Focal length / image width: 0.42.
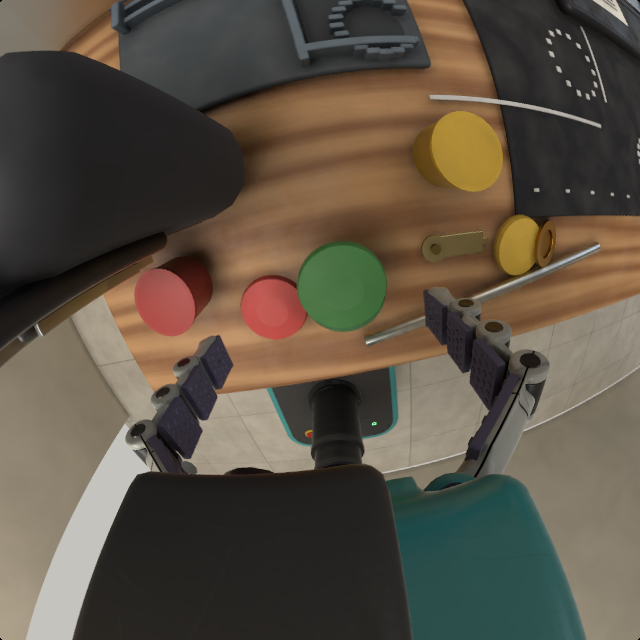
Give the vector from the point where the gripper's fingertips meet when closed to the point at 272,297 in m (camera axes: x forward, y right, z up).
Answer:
(0.094, -0.044, 0.026)

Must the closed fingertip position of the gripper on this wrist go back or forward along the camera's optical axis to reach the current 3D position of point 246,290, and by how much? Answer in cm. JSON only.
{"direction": "forward", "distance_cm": 9.6}

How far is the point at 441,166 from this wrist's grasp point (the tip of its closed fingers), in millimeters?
142

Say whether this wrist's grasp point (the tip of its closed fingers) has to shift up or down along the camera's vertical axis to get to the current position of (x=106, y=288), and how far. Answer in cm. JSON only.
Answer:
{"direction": "up", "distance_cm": 2.1}

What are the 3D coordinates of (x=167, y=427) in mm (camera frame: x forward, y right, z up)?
(89, -59, -42)

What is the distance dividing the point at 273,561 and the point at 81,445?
171.9 centimetres

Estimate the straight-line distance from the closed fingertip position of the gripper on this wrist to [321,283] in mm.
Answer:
47

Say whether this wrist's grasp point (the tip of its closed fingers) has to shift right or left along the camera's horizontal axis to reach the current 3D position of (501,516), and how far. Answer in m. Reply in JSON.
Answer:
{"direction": "right", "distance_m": 0.026}

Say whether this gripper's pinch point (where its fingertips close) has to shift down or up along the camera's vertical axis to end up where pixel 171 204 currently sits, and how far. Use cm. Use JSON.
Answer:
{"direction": "up", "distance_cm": 5.4}

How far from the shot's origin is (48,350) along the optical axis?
2.927ft

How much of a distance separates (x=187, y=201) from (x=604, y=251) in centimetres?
47.3

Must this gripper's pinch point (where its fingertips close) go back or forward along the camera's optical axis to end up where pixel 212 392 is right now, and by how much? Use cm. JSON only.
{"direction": "back", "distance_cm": 2.1}

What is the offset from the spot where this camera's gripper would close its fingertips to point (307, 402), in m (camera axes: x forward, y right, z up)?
(0.831, -0.048, -0.302)

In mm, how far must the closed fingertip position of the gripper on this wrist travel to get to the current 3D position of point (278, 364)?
155

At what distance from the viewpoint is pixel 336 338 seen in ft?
0.908

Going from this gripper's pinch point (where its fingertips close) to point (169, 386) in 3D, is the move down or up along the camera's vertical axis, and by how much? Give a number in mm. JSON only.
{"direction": "down", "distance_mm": 25}

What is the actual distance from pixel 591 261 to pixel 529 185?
0.551 ft

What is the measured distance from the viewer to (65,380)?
0.971 metres

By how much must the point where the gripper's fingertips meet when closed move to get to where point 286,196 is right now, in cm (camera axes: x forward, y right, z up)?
(6.5, -3.0, 11.1)

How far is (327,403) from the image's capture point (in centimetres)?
85.5
